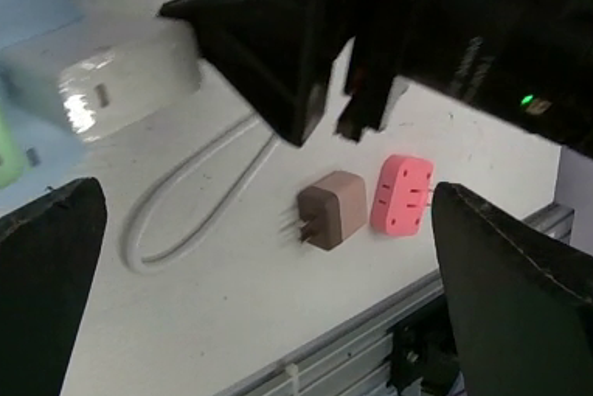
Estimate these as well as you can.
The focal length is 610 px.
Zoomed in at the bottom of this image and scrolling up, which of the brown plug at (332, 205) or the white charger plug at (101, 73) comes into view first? the brown plug
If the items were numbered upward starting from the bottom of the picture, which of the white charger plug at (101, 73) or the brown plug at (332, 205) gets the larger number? the white charger plug
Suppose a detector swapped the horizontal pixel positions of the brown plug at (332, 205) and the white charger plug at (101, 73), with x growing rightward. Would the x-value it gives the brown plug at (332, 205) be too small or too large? too small
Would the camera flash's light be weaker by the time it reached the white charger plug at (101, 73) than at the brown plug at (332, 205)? no
